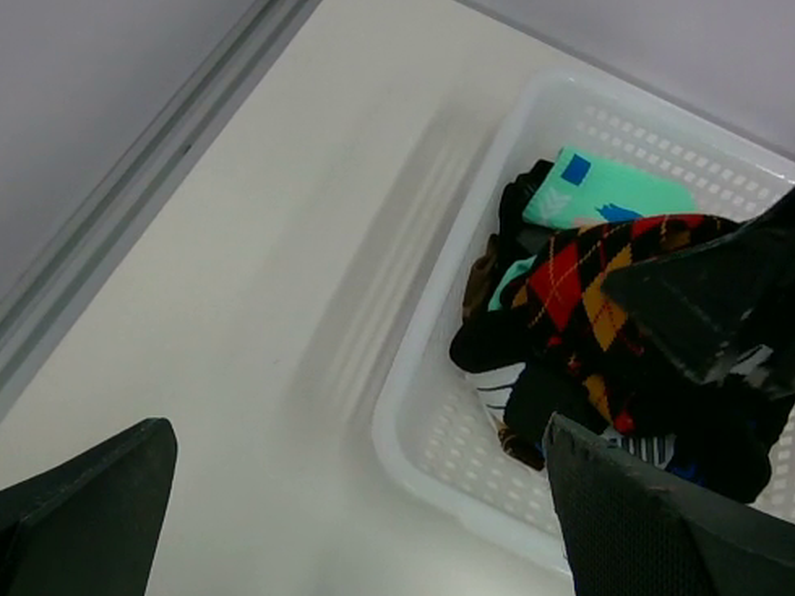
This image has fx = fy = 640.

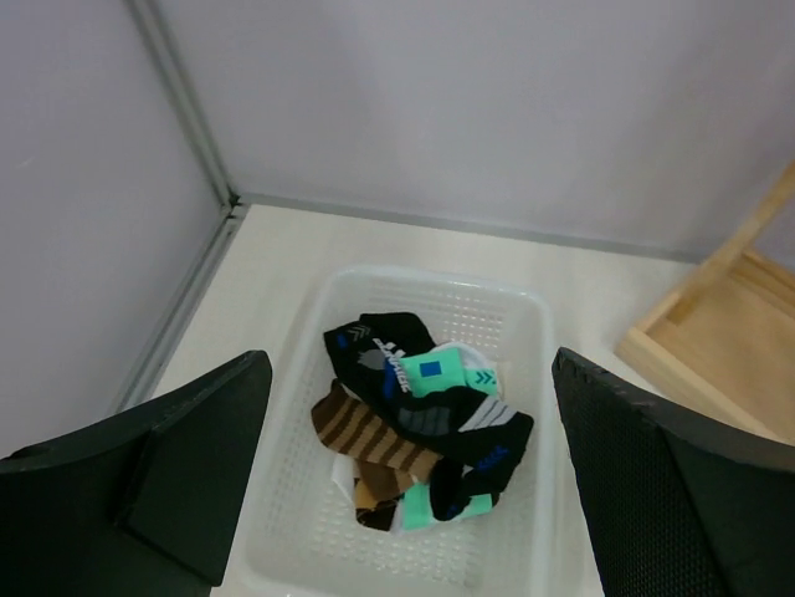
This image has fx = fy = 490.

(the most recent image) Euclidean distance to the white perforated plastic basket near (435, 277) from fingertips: 0.417 meters
